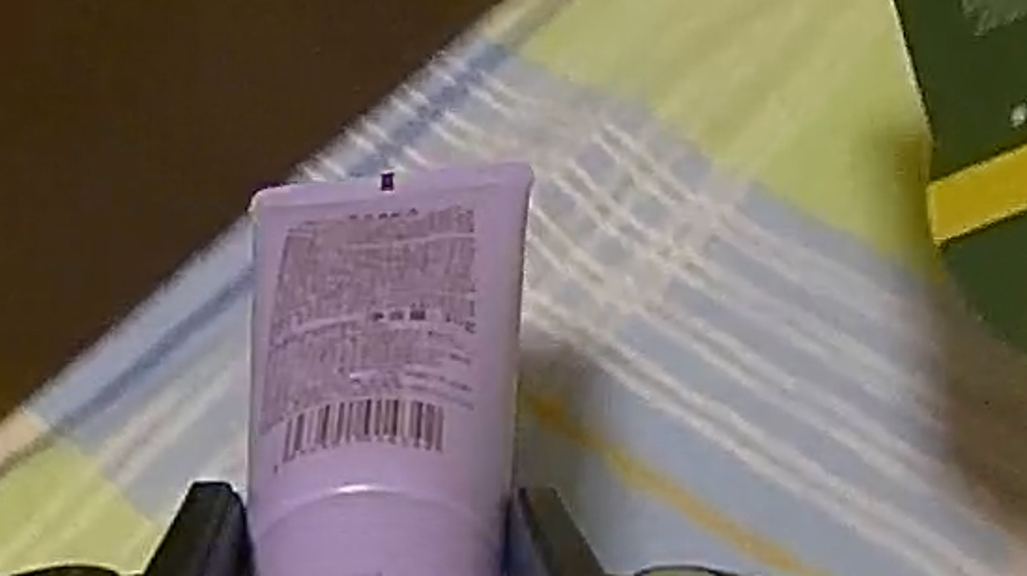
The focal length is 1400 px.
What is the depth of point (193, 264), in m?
0.310
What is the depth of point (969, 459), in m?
0.254
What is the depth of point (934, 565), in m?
0.241
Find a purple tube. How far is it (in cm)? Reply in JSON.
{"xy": [393, 279], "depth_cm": 17.7}
